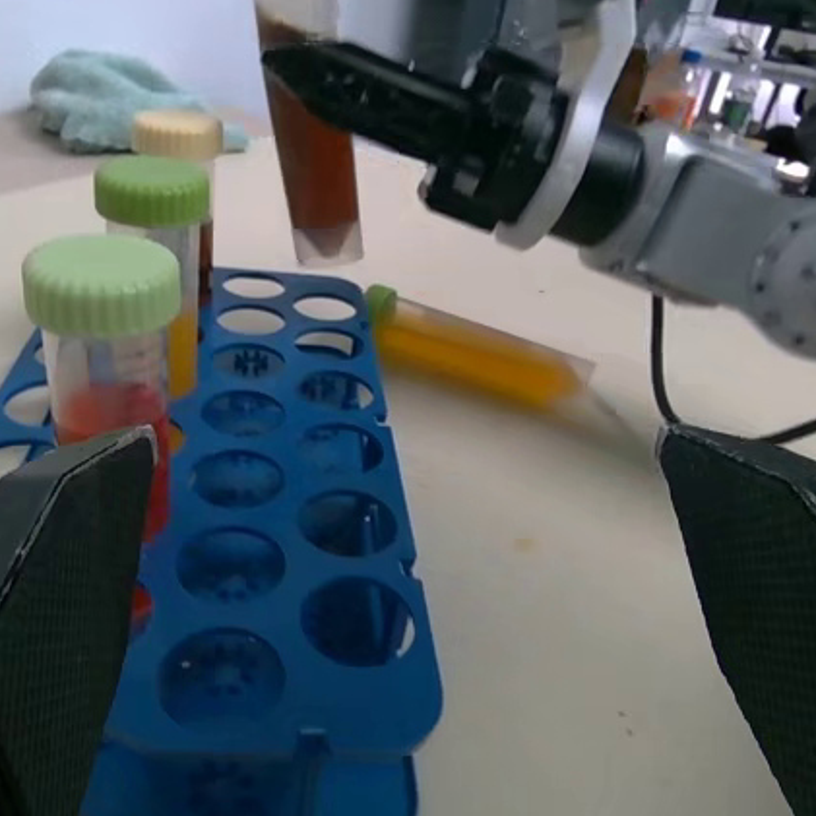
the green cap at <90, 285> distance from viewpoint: 158 millimeters
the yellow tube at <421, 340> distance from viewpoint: 369 millimeters
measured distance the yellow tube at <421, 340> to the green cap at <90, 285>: 230 millimeters
